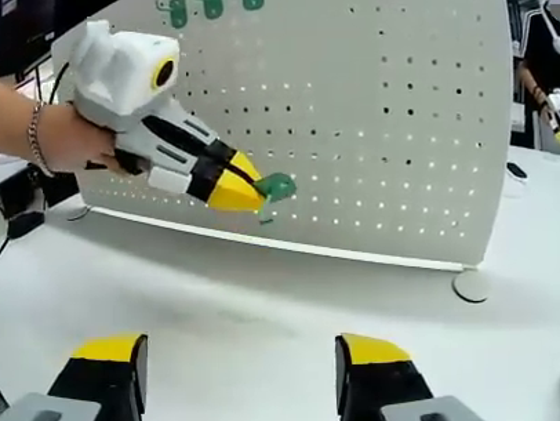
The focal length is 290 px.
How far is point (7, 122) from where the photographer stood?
6.13 inches

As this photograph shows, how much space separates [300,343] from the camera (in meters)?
0.25

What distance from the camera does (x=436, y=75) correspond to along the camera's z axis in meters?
0.23

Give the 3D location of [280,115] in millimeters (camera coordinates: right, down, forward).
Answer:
(3, -104, 310)

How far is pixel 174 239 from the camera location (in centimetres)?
41.8

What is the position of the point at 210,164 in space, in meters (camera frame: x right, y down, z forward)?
(-0.054, -0.036, 0.223)

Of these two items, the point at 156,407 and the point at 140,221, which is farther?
the point at 140,221

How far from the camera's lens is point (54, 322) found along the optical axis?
24.5cm

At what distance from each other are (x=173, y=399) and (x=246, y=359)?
73mm

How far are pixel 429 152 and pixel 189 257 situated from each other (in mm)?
319

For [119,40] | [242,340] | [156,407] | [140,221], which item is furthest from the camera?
[140,221]

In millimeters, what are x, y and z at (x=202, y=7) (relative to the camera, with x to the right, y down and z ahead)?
(-83, -239, 274)

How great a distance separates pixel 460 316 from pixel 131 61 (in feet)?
1.20

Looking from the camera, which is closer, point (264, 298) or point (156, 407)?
point (156, 407)

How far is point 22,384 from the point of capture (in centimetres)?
16.0

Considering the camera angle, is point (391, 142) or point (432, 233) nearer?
point (391, 142)

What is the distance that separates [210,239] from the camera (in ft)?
1.37

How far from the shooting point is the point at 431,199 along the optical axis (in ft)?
0.96

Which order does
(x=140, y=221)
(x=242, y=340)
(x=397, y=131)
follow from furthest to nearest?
1. (x=140, y=221)
2. (x=397, y=131)
3. (x=242, y=340)

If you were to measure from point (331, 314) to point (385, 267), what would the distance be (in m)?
0.10

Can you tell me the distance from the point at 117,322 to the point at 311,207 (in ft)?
0.84

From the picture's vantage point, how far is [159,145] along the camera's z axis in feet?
0.68

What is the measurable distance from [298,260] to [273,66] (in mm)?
230
